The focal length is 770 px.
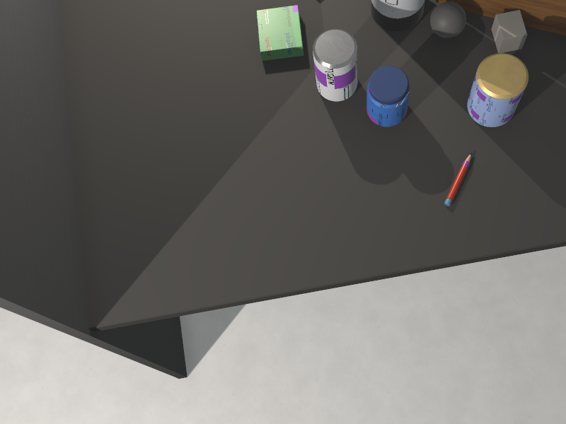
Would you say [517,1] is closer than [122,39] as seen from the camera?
Yes

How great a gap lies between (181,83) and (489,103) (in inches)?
19.68

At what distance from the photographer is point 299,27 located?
126.4cm

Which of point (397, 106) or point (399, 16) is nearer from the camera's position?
point (397, 106)

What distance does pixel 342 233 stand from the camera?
118.6 centimetres

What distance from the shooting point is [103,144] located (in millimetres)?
1269

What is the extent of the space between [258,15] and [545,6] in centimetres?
45.2

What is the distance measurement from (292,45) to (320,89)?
0.088 meters

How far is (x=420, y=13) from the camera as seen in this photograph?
4.143 ft

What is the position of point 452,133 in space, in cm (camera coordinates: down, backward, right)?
(-12.3, -121.7, 26.6)

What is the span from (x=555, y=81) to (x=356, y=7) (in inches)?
13.58

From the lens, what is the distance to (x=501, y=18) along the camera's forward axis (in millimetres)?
1217

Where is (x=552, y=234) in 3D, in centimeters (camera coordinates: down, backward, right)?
(3.4, -115.4, 40.3)

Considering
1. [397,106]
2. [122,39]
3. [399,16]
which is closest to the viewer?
[397,106]

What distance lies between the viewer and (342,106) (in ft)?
4.096

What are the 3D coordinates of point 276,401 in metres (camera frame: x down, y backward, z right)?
(0.443, -1.806, -0.014)

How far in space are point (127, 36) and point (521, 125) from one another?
0.670 m

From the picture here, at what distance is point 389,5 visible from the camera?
121.0cm

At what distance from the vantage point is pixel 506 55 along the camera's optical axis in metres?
1.128

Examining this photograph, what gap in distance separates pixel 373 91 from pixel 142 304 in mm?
475

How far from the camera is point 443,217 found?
1.178 metres

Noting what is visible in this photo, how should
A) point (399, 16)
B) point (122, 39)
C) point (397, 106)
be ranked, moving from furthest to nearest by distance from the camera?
point (122, 39) > point (399, 16) > point (397, 106)
